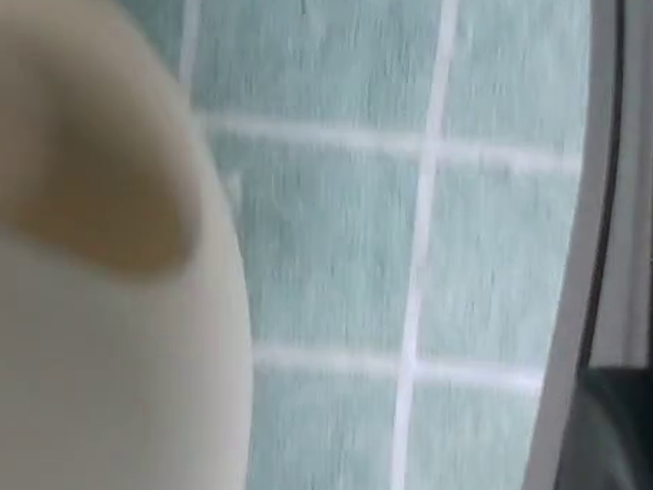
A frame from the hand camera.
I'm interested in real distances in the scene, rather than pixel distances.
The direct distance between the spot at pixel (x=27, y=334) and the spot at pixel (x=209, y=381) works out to 3.5 cm.
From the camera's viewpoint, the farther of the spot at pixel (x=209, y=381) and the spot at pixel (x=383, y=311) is the spot at pixel (x=383, y=311).
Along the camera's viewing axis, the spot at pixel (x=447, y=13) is 24.7 cm out.
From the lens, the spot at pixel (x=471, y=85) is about 24.9 cm away.
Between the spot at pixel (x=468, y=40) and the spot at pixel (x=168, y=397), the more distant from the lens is the spot at pixel (x=468, y=40).
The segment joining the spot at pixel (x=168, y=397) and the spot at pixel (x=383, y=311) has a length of 6.2 cm.
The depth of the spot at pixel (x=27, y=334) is 18.5 cm.
